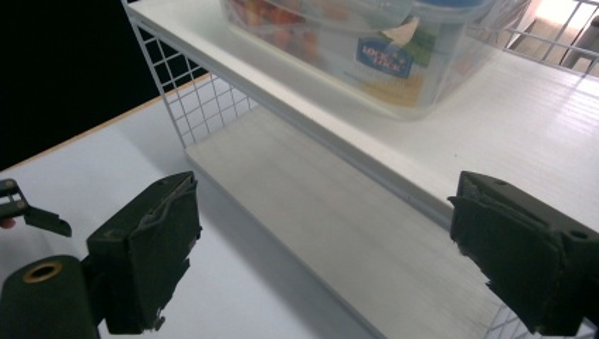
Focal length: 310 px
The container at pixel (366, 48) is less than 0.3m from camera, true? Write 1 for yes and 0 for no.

1

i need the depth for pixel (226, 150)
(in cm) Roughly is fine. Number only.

42

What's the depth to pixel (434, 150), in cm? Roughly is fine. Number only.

15

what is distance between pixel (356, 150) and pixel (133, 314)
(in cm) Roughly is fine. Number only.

12

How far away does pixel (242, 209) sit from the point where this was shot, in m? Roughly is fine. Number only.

0.36

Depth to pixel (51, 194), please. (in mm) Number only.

395

